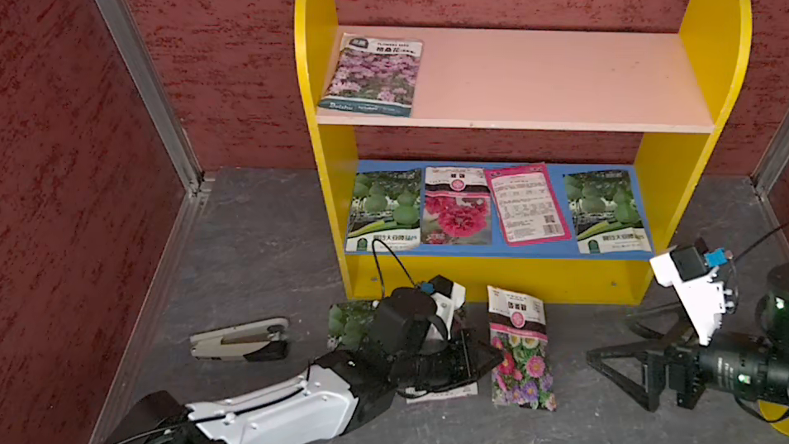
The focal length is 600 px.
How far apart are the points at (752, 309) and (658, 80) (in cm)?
36.5
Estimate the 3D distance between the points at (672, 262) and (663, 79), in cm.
33.3
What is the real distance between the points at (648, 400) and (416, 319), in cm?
26.0
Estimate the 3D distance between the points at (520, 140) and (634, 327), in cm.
61.5
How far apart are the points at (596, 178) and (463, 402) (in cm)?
43.8
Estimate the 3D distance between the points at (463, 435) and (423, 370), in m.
0.225
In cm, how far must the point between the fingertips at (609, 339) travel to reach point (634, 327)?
4.7
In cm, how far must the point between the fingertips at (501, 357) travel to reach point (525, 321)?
8.1
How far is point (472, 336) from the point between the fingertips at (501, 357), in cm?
9.7
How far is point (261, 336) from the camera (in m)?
0.996
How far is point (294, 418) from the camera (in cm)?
54.6
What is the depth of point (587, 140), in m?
1.201
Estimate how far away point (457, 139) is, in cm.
120.2
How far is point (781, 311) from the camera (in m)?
0.479
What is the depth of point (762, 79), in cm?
109.0
